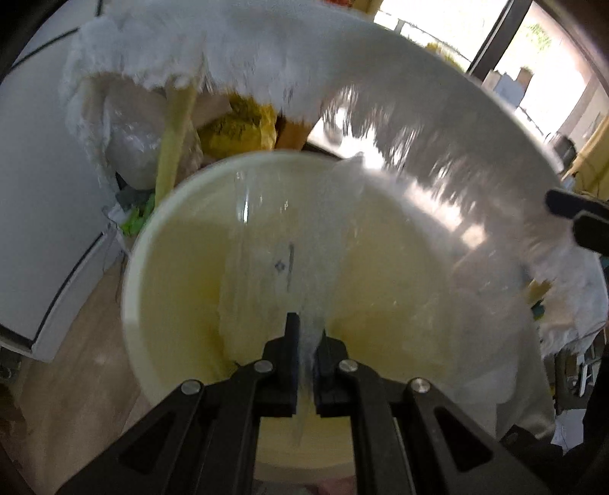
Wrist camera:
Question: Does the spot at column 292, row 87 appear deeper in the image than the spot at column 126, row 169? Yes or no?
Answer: No.

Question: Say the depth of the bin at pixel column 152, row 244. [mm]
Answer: 120 mm.

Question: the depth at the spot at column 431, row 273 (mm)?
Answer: 176 mm.

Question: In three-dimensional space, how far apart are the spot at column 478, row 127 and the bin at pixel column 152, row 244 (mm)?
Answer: 249 mm.

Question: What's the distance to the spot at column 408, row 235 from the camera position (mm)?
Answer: 187 mm.

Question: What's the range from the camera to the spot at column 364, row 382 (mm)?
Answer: 67 mm.

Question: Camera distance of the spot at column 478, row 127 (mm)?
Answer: 124 mm.

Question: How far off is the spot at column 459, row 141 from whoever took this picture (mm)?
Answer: 141 mm.

